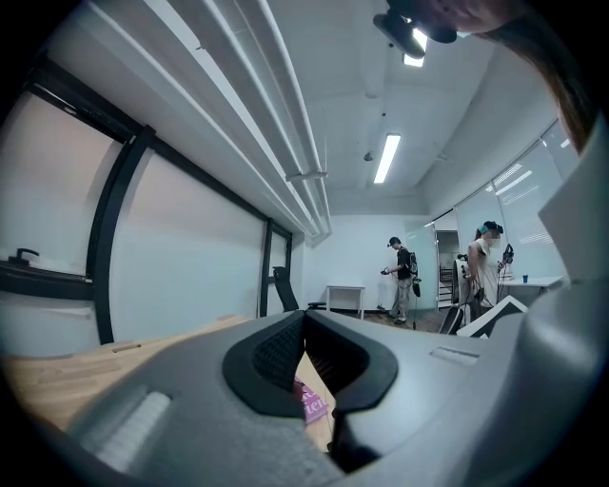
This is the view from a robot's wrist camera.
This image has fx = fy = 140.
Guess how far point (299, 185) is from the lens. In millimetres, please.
1589

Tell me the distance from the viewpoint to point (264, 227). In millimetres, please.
2027

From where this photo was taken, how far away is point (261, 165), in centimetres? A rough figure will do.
125

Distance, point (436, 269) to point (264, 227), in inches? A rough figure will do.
166

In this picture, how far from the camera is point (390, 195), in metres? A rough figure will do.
3.68

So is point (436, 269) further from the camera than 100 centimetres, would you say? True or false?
True

